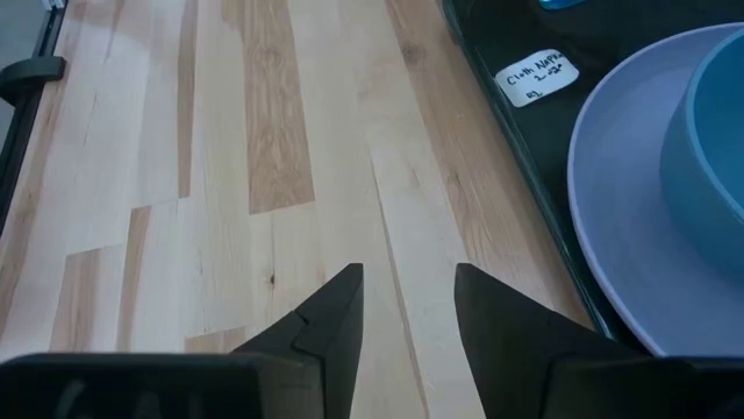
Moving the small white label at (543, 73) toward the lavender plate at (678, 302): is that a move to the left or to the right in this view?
right

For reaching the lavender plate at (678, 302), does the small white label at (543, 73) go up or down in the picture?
down

